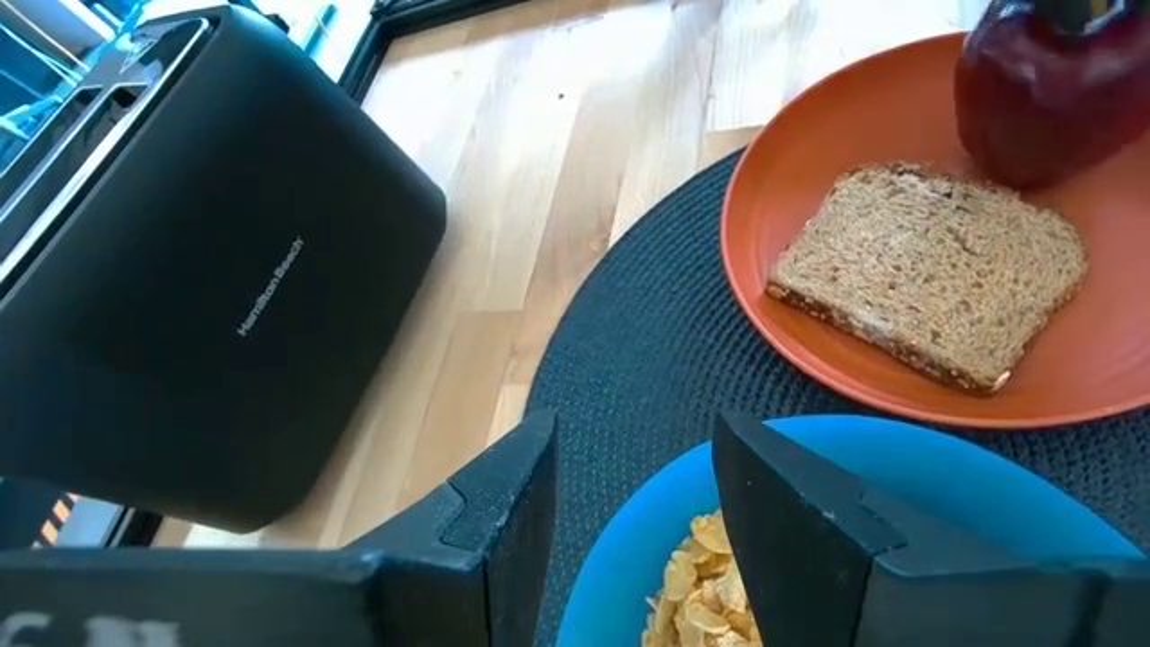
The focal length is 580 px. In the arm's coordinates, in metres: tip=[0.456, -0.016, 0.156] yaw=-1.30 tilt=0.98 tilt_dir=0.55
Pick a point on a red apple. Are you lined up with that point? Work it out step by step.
Red apple: pixel (1034, 90)
Going straight down, the gripper lands at: (755, 574)
Gap right in the picture: about 0.131 m
Gap up in the picture: about 0.140 m
Picture right, in the arm's axes = (cos(yaw), sin(yaw)) = (cos(-1.30), sin(-1.30)) = (0.267, -0.964)
Picture up, in the arm's axes = (-sin(yaw), cos(yaw)) = (0.964, 0.267)
Move = gap right * picture right + gap up * picture up = 0.131 * (0.267, -0.964) + 0.140 * (0.964, 0.267) = (0.170, -0.089) m
Goal = tip + move = (0.456, -0.016) + (0.170, -0.089) = (0.626, -0.105) m
Distance to move = sqrt(0.170^2 + (-0.089)^2) = 0.192 m
Lined up (within 0.02 m)? 0.192 >= 0.02, so no
